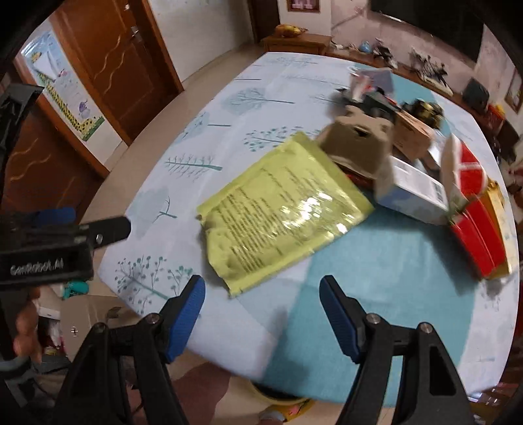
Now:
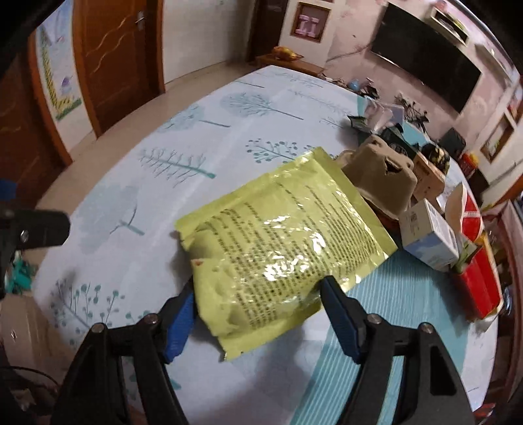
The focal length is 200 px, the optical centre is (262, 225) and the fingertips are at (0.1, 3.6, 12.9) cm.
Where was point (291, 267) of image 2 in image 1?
[269, 229]
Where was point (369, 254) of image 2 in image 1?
[345, 214]
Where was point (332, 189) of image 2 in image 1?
[308, 164]
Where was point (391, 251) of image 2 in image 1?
[366, 210]
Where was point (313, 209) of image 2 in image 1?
[289, 184]
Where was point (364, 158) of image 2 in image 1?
[336, 130]
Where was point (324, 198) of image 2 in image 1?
[299, 174]
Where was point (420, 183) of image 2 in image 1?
[407, 141]
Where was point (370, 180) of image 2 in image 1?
[344, 148]
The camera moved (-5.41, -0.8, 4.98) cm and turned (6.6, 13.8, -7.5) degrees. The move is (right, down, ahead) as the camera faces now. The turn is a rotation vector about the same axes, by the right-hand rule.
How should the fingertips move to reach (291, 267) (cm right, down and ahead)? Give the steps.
Match in image 1: (269, 229)
Lens distortion: small
Without the rotation = (269, 229) rotated by (-6.6, -13.8, 7.5) degrees = (218, 250)
Shift in x = 218 - 291 = -73 px
Pixels from centre = 218 - 262 = -44 px
Depth = (focal length × move right - pixels from centre × move ahead) / shift = (200 × (-5.41) - (-44) × 4.98) / (-73) = (-1082 - (-219.12)) / (-73) = -862.88 / (-73) = 11.8 cm
Right of the camera = (x - centre x) × depth / focal length = (291 - 262) × 11.8 / 200 = 1.7 cm
Down from the camera = (y - centre y) × depth / focal length = (267 - 225) × 11.8 / 200 = 2.5 cm
Offset = (right, down, depth) - fingertips = (1.7, 2.5, 11.8) - (0.1, 3.6, 12.9) = (1.6, -1.1, -1.1) cm
Between the fingers? maybe
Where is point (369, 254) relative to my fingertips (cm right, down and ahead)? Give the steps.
Match in image 1: (345, 214)
Lens distortion: too large to triangulate
Estimated depth ≈ 14.0 cm
Right of the camera ≈ 8.5 cm
Down from the camera ≈ 2.3 cm
Offset = (right, down, depth) - fingertips = (8.5, 2.3, 14.0) - (0.1, 3.6, 12.9) = (8.4, -1.3, 1.1) cm
Between the fingers? no
